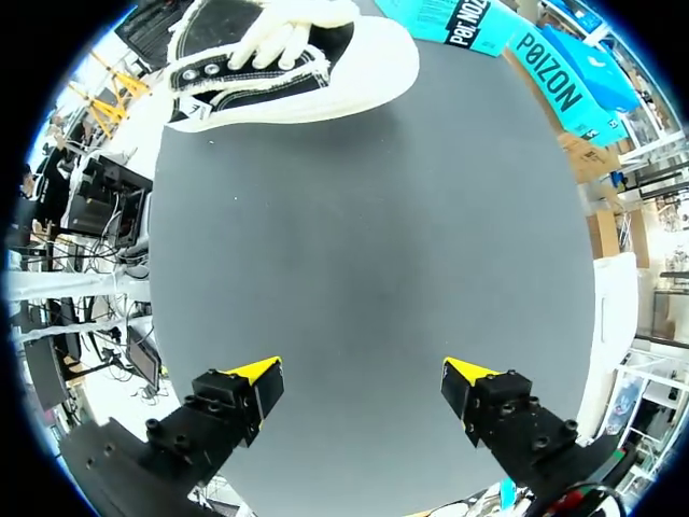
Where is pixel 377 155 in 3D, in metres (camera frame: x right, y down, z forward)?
(0.020, -0.129, 0.221)

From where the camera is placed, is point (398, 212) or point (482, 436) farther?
point (398, 212)

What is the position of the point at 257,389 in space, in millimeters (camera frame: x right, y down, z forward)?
(-43, 49, 80)

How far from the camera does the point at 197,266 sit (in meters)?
0.210

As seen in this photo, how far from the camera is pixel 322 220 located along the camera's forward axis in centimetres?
21.7

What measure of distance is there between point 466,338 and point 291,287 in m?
0.193

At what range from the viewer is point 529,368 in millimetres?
226

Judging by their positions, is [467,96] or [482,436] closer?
[482,436]

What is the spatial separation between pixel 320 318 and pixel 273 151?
0.628 ft

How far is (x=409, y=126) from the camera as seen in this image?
8.81 inches

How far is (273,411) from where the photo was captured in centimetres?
21.0

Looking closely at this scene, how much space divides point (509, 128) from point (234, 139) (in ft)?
1.277

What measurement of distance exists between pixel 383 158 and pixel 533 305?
258 millimetres

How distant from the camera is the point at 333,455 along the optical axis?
211 millimetres

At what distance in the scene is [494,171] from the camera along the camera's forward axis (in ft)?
0.749

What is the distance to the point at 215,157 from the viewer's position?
0.213m

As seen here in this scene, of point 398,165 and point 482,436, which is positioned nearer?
point 482,436
